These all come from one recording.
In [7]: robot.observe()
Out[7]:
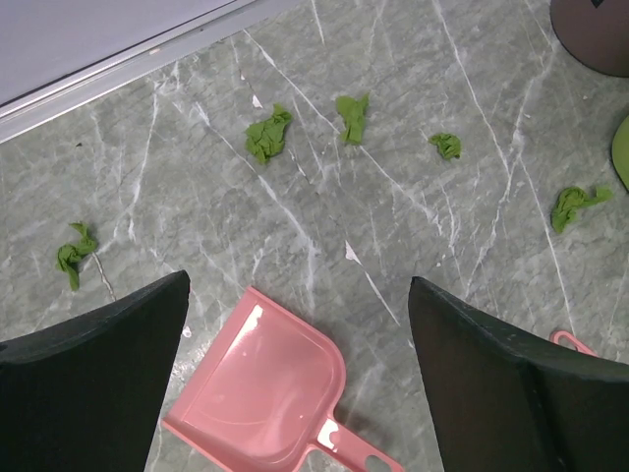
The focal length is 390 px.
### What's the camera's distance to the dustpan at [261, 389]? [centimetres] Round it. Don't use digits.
Thirty-six centimetres

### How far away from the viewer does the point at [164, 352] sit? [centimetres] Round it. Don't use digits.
Twelve centimetres

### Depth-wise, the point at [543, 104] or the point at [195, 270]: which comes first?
The point at [195, 270]

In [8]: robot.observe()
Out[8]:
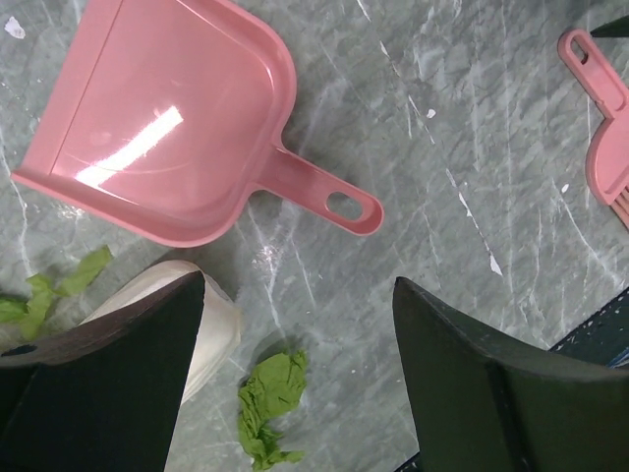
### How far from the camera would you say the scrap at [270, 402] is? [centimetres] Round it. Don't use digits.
Twenty-nine centimetres

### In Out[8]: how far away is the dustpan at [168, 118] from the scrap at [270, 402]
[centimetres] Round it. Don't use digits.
Twenty-one centimetres

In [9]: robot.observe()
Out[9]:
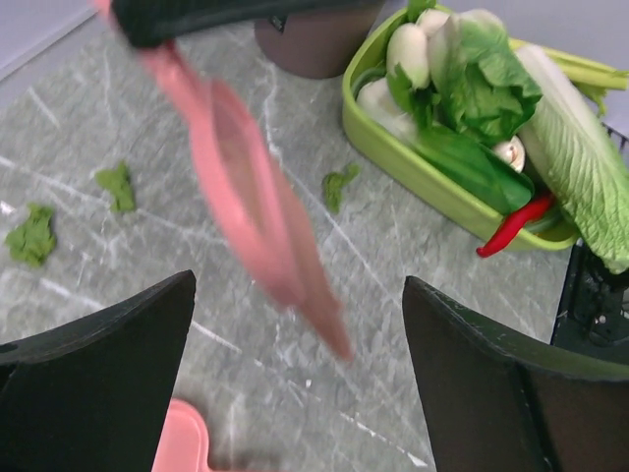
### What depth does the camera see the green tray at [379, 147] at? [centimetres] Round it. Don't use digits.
Forty-seven centimetres

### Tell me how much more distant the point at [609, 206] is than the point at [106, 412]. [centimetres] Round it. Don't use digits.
Thirty-two centimetres

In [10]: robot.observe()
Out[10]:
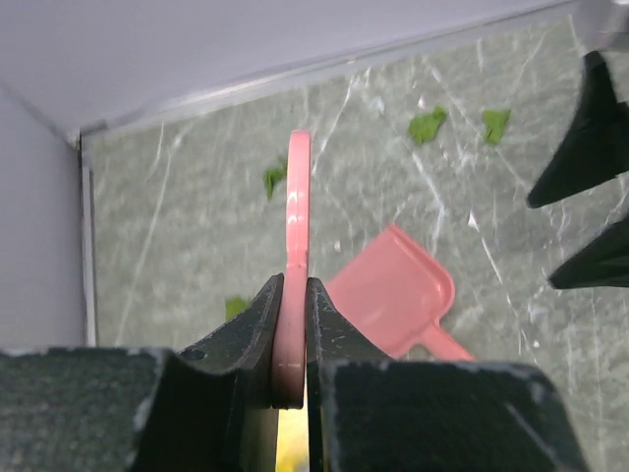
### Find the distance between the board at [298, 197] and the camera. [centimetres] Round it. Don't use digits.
Fifteen centimetres

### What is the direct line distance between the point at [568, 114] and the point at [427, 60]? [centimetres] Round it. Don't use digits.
Twenty-two centimetres

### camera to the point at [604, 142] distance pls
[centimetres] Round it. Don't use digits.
Twenty-eight centimetres

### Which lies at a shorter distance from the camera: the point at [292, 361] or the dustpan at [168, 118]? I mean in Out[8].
The dustpan at [168, 118]

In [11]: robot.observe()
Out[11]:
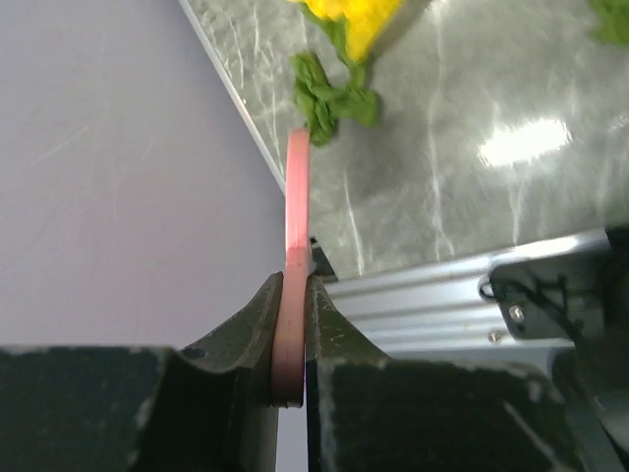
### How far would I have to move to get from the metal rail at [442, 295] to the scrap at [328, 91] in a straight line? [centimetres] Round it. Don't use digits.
Twenty centimetres

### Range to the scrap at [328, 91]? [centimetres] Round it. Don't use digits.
Thirty centimetres

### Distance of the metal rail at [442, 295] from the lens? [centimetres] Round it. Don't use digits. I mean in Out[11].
Thirty-five centimetres

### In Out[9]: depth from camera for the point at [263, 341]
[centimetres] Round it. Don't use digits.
Forty centimetres

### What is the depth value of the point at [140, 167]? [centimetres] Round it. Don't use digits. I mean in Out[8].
Twenty-four centimetres

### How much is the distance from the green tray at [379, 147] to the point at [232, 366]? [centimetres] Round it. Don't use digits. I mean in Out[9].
Thirty centimetres

